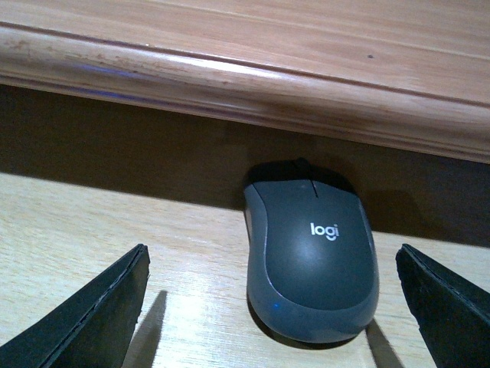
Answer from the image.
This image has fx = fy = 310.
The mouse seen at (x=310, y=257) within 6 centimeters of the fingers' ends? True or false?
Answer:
true
